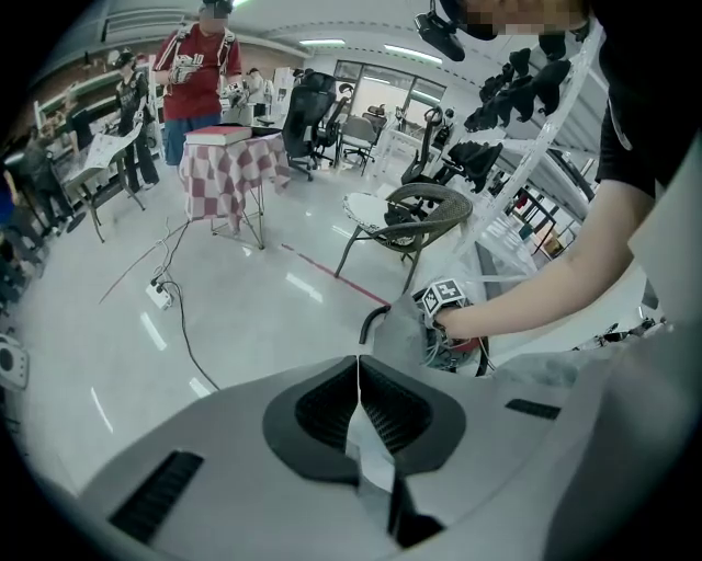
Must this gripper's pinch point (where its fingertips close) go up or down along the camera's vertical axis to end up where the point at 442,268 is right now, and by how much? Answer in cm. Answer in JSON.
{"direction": "up", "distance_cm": 10.0}

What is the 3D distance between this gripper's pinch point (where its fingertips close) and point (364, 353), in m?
0.760

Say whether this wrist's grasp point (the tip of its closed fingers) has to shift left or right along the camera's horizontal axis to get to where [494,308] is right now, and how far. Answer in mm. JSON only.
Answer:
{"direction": "right", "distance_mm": 272}

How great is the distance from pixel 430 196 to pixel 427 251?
1.816 feet

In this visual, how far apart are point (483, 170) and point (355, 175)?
195.5 centimetres

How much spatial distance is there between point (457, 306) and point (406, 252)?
1.529 ft

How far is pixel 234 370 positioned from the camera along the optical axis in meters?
0.585

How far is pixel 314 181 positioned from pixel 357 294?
1.520m

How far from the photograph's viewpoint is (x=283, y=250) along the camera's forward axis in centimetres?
104.6

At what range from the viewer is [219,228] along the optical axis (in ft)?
3.267

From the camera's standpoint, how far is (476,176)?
610mm

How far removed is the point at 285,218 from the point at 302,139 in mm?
856

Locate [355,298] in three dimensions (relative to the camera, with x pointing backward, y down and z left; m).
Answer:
(-0.979, 0.117, -0.017)

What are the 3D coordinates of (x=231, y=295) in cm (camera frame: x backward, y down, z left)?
(-77.9, 8.9, 65.2)

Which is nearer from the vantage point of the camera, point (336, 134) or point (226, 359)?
point (226, 359)

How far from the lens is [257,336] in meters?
0.704

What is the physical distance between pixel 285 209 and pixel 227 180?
2.456 ft

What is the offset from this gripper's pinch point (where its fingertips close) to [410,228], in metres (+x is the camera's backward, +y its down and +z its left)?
(-0.486, -0.245, -0.210)

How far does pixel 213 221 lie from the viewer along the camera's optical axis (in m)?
1.006

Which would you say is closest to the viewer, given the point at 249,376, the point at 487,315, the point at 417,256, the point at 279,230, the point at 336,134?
the point at 487,315

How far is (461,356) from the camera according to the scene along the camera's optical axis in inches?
22.45

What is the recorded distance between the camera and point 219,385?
1.731 ft

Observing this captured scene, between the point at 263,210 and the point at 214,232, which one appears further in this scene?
the point at 263,210

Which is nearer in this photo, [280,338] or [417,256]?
[280,338]

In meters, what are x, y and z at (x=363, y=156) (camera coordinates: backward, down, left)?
(-2.636, -2.253, -0.193)

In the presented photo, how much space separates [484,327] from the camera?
28.2 cm

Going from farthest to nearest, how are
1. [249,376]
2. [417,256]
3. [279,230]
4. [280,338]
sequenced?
[279,230], [417,256], [280,338], [249,376]
